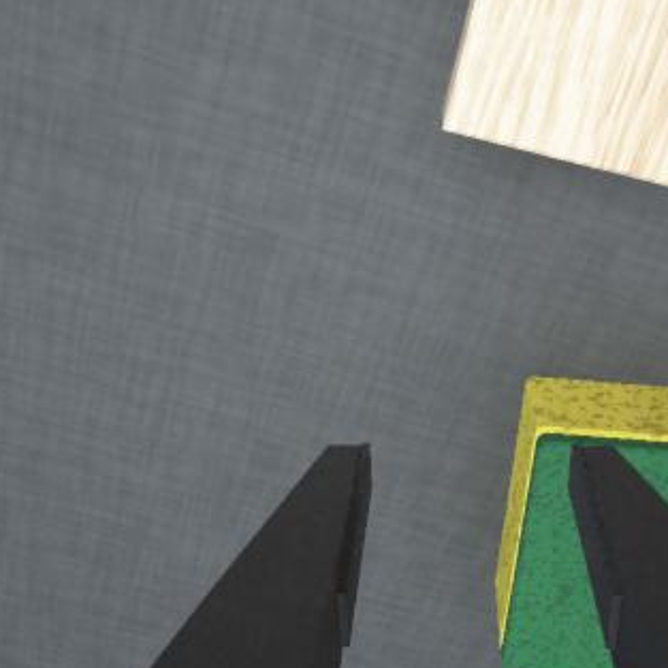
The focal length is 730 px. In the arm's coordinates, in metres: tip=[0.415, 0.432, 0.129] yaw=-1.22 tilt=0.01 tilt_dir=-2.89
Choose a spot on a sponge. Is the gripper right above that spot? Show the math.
Sponge: at (545, 523)
Going straight down, the gripper lands at: (458, 231)
Gap right in the image ≈ 0.024 m
Gap up in the image ≈ -0.073 m
Image right, in the arm's axes = (cos(yaw), sin(yaw)) = (cos(-1.22), sin(-1.22)) = (0.344, -0.939)
Image up, in the arm's axes = (-sin(yaw), cos(yaw)) = (0.939, 0.344)
Move = gap right · image right + gap up · image up = 0.024 · (0.344, -0.939) + (-0.073) · (0.939, 0.344) = (-0.060, -0.048) m
Target = tip + move = (0.415, 0.432) + (-0.060, -0.048) = (0.355, 0.384) m
Distance to move = √((-0.060)² + (-0.048)²) = 0.077 m
Lined up (within 0.02 m)? 0.077 ≥ 0.02, so no
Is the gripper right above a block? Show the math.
Block: at (607, 18)
Going straight down, the gripper lands at: (458, 231)
Gap right in the image ≈ 0.031 m
Gap up in the image ≈ 0.059 m
Image right, in the arm's axes = (cos(yaw), sin(yaw)) = (cos(-1.22), sin(-1.22)) = (0.344, -0.939)
Image up, in the arm's axes = (-sin(yaw), cos(yaw)) = (0.939, 0.344)
Move = gap right · image right + gap up · image up = 0.031 · (0.344, -0.939) + 0.059 · (0.939, 0.344) = (0.066, -0.009) m
Target = tip + move = (0.415, 0.432) + (0.066, -0.009) = (0.481, 0.423) m
Distance to move = √(0.066² + (-0.009)²) = 0.067 m
Lined up (within 0.02 m)? 0.067 ≥ 0.02, so no
